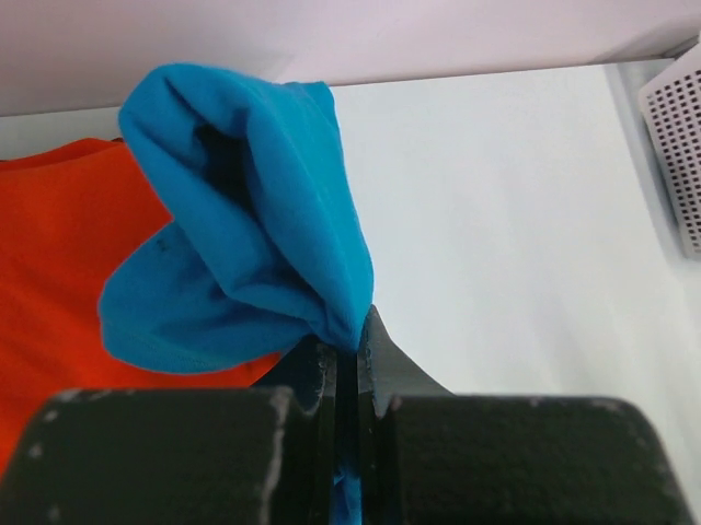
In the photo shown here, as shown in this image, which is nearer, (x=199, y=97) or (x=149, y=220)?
(x=199, y=97)

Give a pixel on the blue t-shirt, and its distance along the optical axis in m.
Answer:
(253, 219), 0.114 m

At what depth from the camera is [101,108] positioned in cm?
28.7

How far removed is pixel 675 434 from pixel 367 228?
52.8 cm

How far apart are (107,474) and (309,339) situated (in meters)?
0.080

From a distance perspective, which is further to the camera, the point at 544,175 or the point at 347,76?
the point at 544,175

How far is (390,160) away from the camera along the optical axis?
1.313 ft

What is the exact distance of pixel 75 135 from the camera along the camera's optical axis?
27.6 cm

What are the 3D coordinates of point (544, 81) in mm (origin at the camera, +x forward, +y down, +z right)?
(540, -235, 242)

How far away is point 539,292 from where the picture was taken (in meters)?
0.474

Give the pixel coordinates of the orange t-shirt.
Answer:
[66, 252]

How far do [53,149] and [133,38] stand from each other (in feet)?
0.311

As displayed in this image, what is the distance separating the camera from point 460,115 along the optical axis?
0.455 meters

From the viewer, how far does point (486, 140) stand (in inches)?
18.49

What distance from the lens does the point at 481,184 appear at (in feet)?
1.491

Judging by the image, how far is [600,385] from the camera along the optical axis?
50.4 centimetres

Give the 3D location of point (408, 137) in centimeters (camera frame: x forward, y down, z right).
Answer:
(41.5, -12.5, 5.2)

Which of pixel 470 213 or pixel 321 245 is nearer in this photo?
pixel 321 245

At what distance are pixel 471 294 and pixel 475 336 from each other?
41mm
